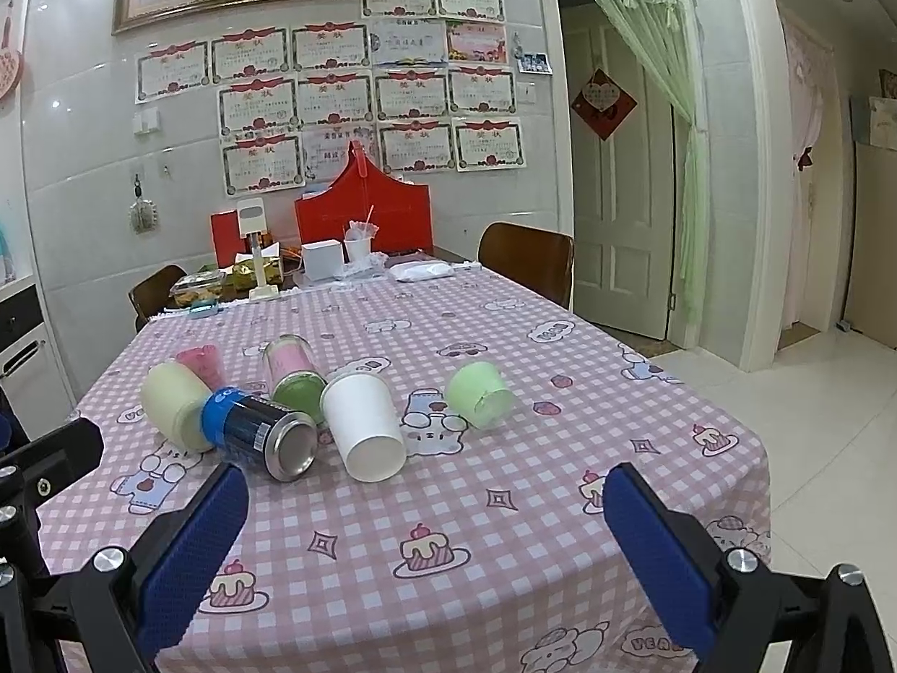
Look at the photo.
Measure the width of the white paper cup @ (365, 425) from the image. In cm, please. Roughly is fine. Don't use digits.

six centimetres

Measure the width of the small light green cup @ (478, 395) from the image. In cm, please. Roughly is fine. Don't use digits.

six centimetres

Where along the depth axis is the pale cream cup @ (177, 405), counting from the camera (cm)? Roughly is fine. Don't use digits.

thirty-nine centimetres

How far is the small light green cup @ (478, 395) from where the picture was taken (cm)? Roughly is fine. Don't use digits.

forty-two centimetres

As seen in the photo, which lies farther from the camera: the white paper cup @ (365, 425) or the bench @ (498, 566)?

the white paper cup

